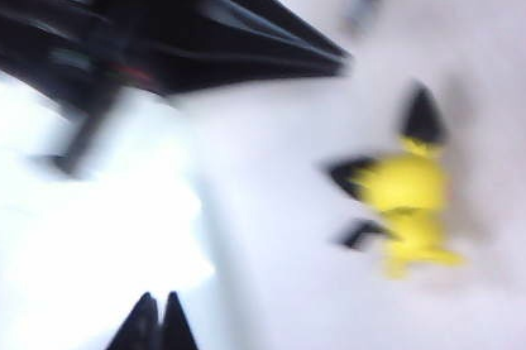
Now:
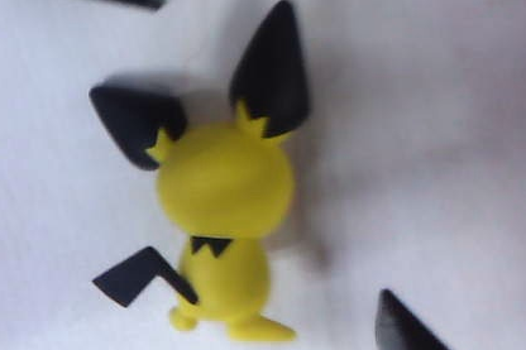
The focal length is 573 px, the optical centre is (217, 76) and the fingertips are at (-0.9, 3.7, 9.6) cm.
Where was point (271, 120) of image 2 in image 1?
[428, 143]
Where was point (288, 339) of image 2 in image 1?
[461, 264]
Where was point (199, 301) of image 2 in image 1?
[402, 240]
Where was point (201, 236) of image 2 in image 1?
[397, 209]
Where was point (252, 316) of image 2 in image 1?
[437, 246]
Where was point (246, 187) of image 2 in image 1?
[420, 180]
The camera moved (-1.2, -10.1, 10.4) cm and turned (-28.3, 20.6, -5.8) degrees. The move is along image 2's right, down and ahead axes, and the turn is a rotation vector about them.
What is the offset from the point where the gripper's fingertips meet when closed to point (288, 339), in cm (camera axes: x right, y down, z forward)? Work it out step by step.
In image 1: (461, 264)
Lens distortion: small
With the camera's turn undone = (461, 264) rotated by (28.3, -20.6, 5.8) degrees = (230, -21)
Shift in y = -21 - 339 = -360 px
Pixels from centre = -21 - 76 = -97 px
Depth = (focal length · move down - pixels from centre · move ahead) / shift = (573 · (-10.1) - (-97) · 10.4) / (-360) = (-5787.3 - (-1008.8)) / (-360) = -4778.5 / (-360) = 13.3 cm
Right of the camera = (x - centre x) · depth / focal length = (288 - 217) · 13.3 / 573 = 1.6 cm
Down from the camera = (y - centre y) · depth / focal length = (339 - 76) · 13.3 / 573 = 6.1 cm
Offset = (right, down, depth) - fingertips = (1.6, 6.1, 13.3) - (-0.9, 3.7, 9.6) = (2.5, 2.4, 3.7) cm
Between the fingers? no
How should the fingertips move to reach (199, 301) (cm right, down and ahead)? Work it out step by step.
In image 1: (402, 240)
Lens distortion: small
With the camera's turn undone = (402, 240) rotated by (28.3, -20.6, 5.8) degrees = (183, -46)
Shift in y = -46 - 301 = -347 px
Pixels from centre = -46 - 76 = -122 px
Depth = (focal length · move down - pixels from centre · move ahead) / shift = (573 · (-10.1) - (-122) · 10.4) / (-347) = (-5787.3 - (-1268.8)) / (-347) = -4518.5 / (-347) = 13.0 cm
Right of the camera = (x - centre x) · depth / focal length = (199 - 217) · 13.0 / 573 = -0.4 cm
Down from the camera = (y - centre y) · depth / focal length = (301 - 76) · 13.0 / 573 = 5.1 cm
Offset = (right, down, depth) - fingertips = (-0.4, 5.1, 13.0) - (-0.9, 3.7, 9.6) = (0.5, 1.4, 3.4) cm
Between the fingers? no
